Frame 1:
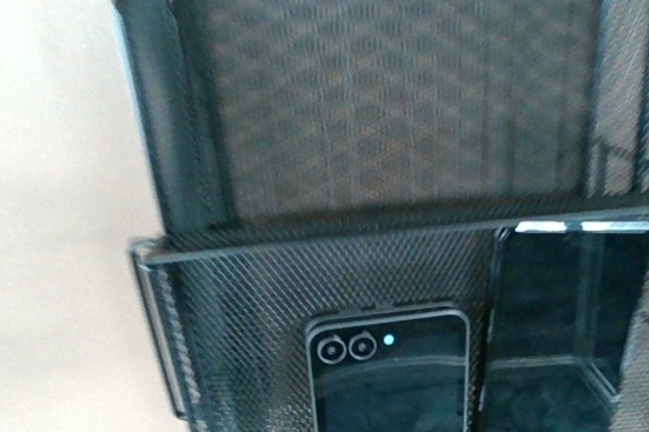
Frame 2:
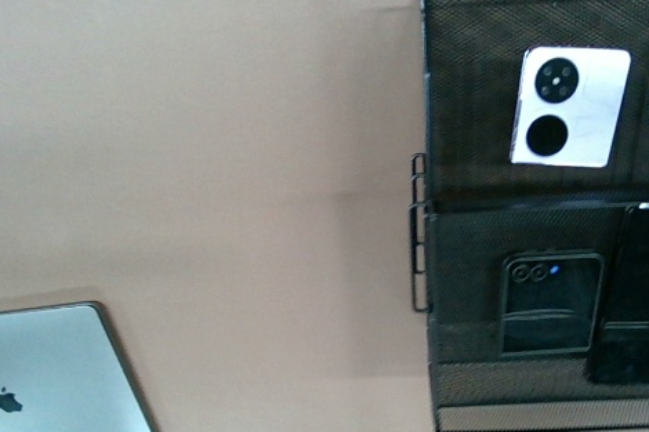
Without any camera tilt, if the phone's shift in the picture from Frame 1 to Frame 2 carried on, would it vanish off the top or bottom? Top
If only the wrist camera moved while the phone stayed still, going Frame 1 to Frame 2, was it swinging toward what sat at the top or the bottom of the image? The bottom
